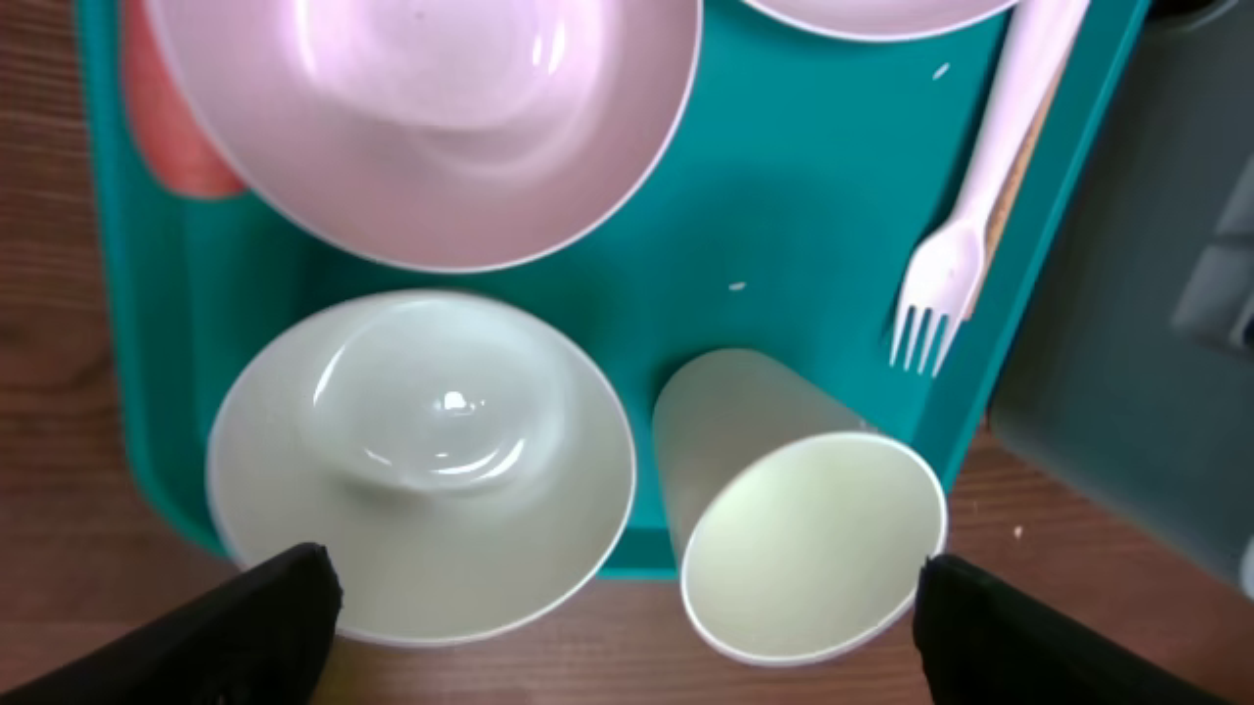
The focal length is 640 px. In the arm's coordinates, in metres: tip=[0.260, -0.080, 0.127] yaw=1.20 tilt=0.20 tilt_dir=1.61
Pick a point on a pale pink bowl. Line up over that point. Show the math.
Pale pink bowl: pixel (441, 194)
Where the gripper would land: (565, 345)
Gap right in the picture ≈ -0.033 m
Gap up in the picture ≈ 0.041 m
Picture right, in the arm's axes = (cos(yaw), sin(yaw)) = (cos(1.20), sin(1.20)) = (0.362, 0.932)
Picture up, in the arm's axes = (-sin(yaw), cos(yaw)) = (-0.932, 0.362)
Move = gap right × picture right + gap up × picture up = -0.033 × (0.362, 0.932) + 0.041 × (-0.932, 0.362) = (-0.050, -0.016) m
Target = tip + move = (0.260, -0.080) + (-0.050, -0.016) = (0.210, -0.096) m
Length of the move = √((-0.050)² + (-0.016)²) = 0.052 m
Lined up to begin with (within 0.02 m)? 0.052 ≥ 0.02, so no
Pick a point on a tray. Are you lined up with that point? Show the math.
Tray: pixel (790, 202)
Where the gripper would land: (565, 345)
Gap right in the picture ≈ 0.081 m
Gap up in the picture ≈ 0.034 m
Picture right, in the arm's axes = (cos(yaw), sin(yaw)) = (cos(1.20), sin(1.20)) = (0.362, 0.932)
Picture up, in the arm's axes = (-sin(yaw), cos(yaw)) = (-0.932, 0.362)
Move = gap right × picture right + gap up × picture up = 0.081 × (0.362, 0.932) + 0.034 × (-0.932, 0.362) = (-0.002, 0.088) m
Target = tip + move = (0.260, -0.080) + (-0.002, 0.088) = (0.258, 0.008) m
Length of the move = √((-0.002)² + 0.088²) = 0.088 m
Lined up (within 0.02 m)? 0.088 ≥ 0.02, so no
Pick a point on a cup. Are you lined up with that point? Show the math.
Cup: pixel (808, 516)
Where the gripper would land: (565, 345)
Gap right in the picture ≈ 0.080 m
Gap up in the picture ≈ -0.065 m
Picture right, in the arm's axes = (cos(yaw), sin(yaw)) = (cos(1.20), sin(1.20)) = (0.362, 0.932)
Picture up, in the arm's axes = (-sin(yaw), cos(yaw)) = (-0.932, 0.362)
Move = gap right × picture right + gap up × picture up = 0.080 × (0.362, 0.932) + (-0.065) × (-0.932, 0.362) = (0.090, 0.051) m
Target = tip + move = (0.260, -0.080) + (0.090, 0.051) = (0.350, -0.029) m
Length of the move = √(0.090² + 0.051²) = 0.103 m
Lined up (within 0.02 m)? 0.103 ≥ 0.02, so no
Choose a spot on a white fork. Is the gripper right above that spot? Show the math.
White fork: pixel (947, 263)
Where the gripper would land: (565, 345)
Gap right in the picture ≈ 0.141 m
Gap up in the picture ≈ 0.013 m
Picture right, in the arm's axes = (cos(yaw), sin(yaw)) = (cos(1.20), sin(1.20)) = (0.362, 0.932)
Picture up, in the arm's axes = (-sin(yaw), cos(yaw)) = (-0.932, 0.362)
Move = gap right × picture right + gap up × picture up = 0.141 × (0.362, 0.932) + 0.013 × (-0.932, 0.362) = (0.039, 0.136) m
Target = tip + move = (0.260, -0.080) + (0.039, 0.136) = (0.299, 0.056) m
Length of the move = √(0.039² + 0.136²) = 0.141 m
Lined up (within 0.02 m)? 0.141 ≥ 0.02, so no
